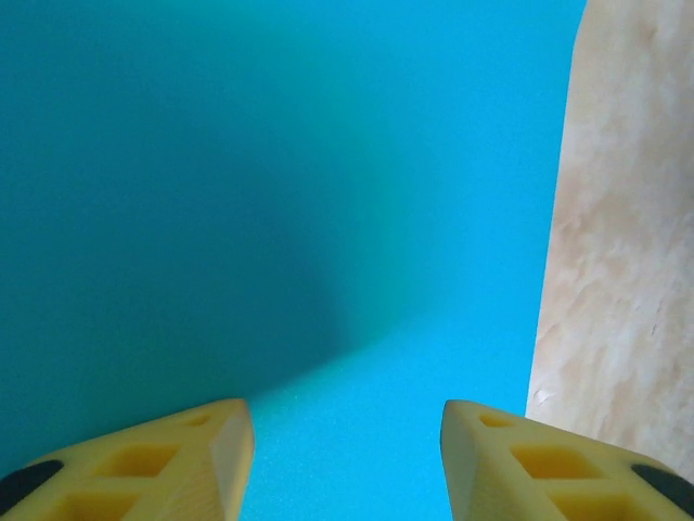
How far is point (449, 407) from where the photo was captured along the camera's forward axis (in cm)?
8.8

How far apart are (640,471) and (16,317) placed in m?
0.098

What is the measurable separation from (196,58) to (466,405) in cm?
8.3

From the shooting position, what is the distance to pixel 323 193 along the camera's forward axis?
9.4cm

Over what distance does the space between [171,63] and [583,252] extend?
0.165m

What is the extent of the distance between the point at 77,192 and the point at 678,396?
368 millimetres

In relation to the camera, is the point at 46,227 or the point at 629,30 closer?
the point at 46,227

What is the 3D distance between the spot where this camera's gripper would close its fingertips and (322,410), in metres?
0.011

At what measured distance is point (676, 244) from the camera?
235 millimetres

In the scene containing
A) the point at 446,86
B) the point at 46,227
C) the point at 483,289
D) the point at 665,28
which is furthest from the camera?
the point at 665,28

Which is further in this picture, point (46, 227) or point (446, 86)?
point (446, 86)

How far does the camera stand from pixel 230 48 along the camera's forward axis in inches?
3.01

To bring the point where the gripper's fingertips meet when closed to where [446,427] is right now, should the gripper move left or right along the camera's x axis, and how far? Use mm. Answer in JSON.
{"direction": "right", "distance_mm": 22}

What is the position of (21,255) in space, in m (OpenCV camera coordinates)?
(-0.049, -0.001, 0.065)

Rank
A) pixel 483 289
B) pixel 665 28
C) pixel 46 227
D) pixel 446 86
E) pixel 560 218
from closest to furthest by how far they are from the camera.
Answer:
pixel 46 227, pixel 446 86, pixel 483 289, pixel 560 218, pixel 665 28

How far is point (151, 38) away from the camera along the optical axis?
7.0cm

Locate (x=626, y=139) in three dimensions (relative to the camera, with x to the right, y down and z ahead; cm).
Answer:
(12.0, -5.2, 17.6)

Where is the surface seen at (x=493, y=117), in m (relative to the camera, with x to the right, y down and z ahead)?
(0.044, -0.042, 0.122)

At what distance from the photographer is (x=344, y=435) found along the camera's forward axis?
0.109 m

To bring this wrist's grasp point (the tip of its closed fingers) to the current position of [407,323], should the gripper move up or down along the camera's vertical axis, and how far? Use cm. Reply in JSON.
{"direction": "up", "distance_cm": 1.8}

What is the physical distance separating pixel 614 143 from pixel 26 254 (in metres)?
0.198

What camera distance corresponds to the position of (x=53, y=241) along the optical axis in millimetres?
67

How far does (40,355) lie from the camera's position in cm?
6.8

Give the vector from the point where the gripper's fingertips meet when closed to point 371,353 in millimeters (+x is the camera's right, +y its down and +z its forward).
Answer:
(7, -11, 16)

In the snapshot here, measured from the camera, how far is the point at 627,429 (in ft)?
0.795

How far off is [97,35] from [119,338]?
4.9cm
